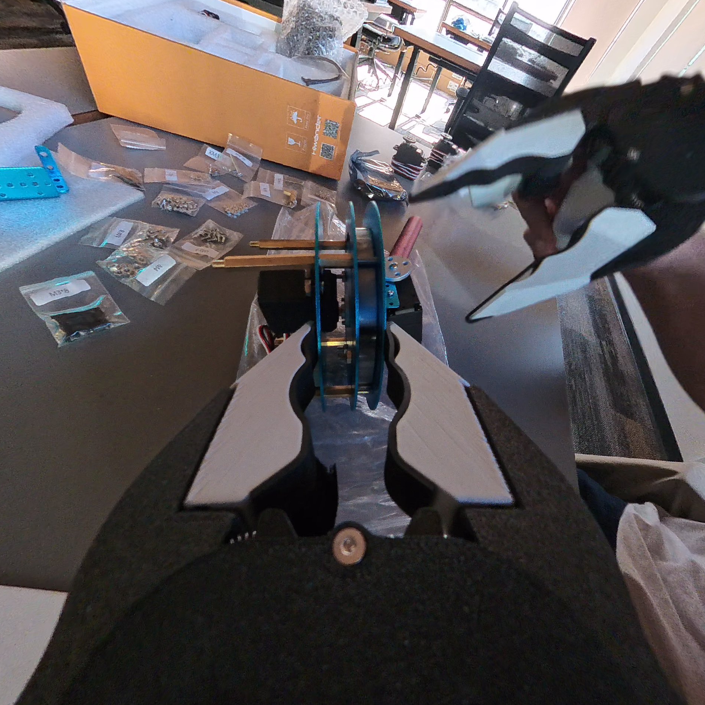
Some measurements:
Straight-line distance, the spot at pixel (693, 225) to the orange cardboard box seen at (213, 85): 431 mm.
The range from the camera to the orange cardboard box seen at (213, 85) is 325 mm.
The spot at pixel (193, 185) appears at a camera distance of 312 mm.
Taking depth into account, the spot at pixel (518, 62) and the blue metal disc assembly seen at (365, 304) are 2240 mm apart.
The estimated depth of the spot at pixel (693, 225) from the camera is 153 mm.
distance from the spot at pixel (193, 185) to the black chair seen at (529, 73) is roughly 2114 mm
Depth-wise, of the blue metal disc assembly seen at (365, 304) and the black chair seen at (529, 73), the nearer is the blue metal disc assembly.
The range from the camera to the spot at pixel (518, 62) is 1558 mm.
